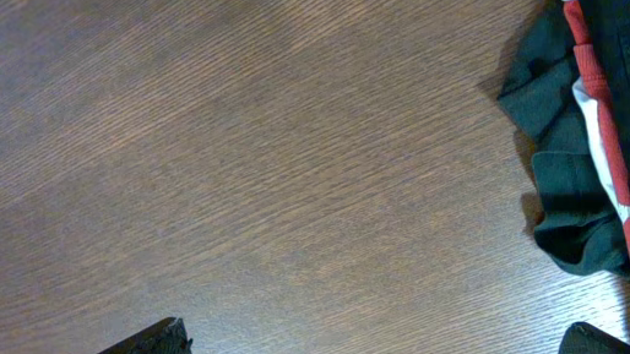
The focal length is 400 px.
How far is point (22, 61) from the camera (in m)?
0.278
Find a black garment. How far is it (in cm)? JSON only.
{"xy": [580, 238], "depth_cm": 23.8}
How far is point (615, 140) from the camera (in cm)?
21.7
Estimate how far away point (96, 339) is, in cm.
30.7
